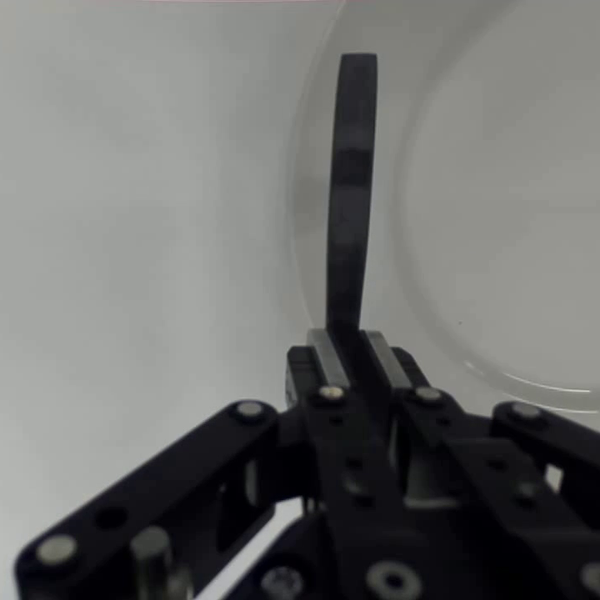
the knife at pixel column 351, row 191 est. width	12 mm
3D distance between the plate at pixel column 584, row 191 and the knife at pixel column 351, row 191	113 mm
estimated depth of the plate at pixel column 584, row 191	213 mm
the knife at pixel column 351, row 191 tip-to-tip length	79 mm
